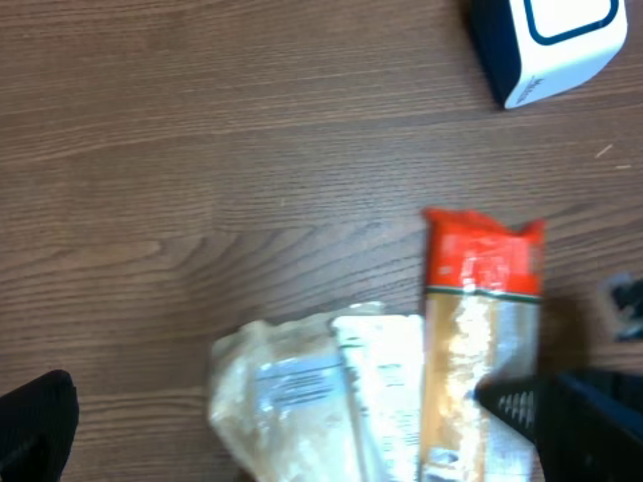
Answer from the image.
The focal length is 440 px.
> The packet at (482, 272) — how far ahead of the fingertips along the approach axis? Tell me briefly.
Around 226 millimetres to go.
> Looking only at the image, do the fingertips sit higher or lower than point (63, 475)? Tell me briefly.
In the image, the fingertips appear higher than point (63, 475).
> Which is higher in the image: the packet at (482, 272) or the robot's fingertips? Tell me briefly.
The packet at (482, 272) is higher in the image.
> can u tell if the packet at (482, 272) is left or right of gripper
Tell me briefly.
I'd say right.
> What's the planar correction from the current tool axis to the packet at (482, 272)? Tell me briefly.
It's 144 millimetres to the right and 99 millimetres down.
